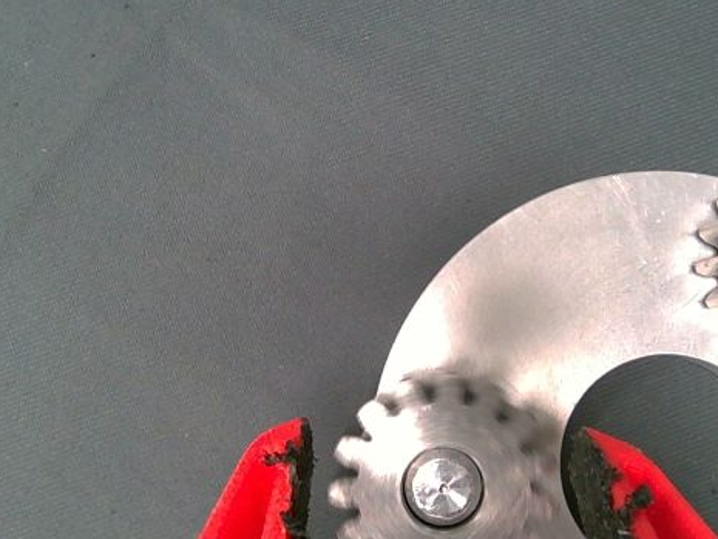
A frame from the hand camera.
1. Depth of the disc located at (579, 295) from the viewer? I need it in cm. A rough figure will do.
14 cm
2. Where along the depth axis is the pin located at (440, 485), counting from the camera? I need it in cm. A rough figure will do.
11 cm
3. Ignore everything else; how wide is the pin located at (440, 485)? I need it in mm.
15 mm
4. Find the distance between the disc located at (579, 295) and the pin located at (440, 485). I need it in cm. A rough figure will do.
6 cm
